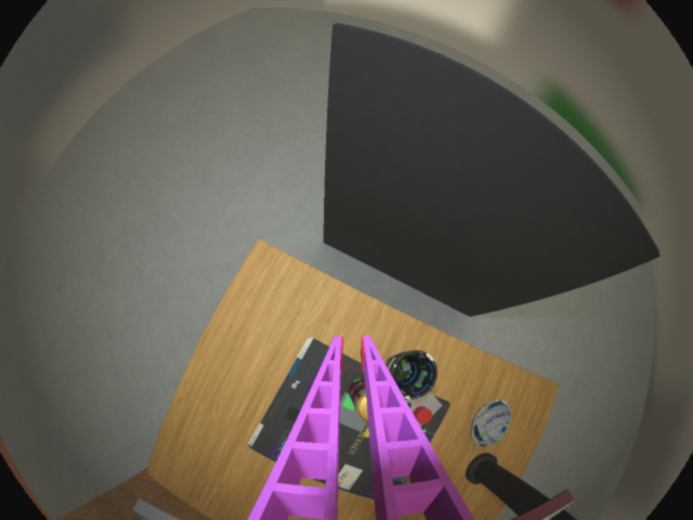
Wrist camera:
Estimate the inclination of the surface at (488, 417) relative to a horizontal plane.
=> About 0°.
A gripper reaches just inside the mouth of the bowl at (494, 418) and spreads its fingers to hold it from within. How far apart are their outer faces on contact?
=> About 4.4 inches.
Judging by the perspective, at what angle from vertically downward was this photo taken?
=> About 19°.
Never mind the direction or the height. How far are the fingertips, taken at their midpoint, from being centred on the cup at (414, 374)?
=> About 5.9 inches.
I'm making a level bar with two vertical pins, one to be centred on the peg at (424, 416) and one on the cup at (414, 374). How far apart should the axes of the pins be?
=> About 4.3 inches.
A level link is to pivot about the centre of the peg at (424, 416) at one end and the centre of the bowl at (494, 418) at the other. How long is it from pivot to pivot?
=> About 7.9 inches.
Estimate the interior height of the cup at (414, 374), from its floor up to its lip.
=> About 3.8 inches.
